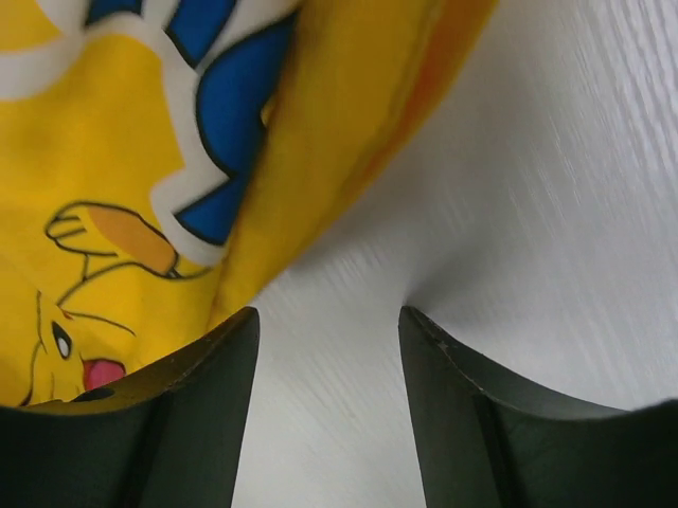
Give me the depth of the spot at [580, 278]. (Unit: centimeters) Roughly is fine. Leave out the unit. 12
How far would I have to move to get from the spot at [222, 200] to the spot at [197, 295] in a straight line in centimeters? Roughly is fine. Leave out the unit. 5
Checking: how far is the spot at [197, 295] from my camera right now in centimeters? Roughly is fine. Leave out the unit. 17
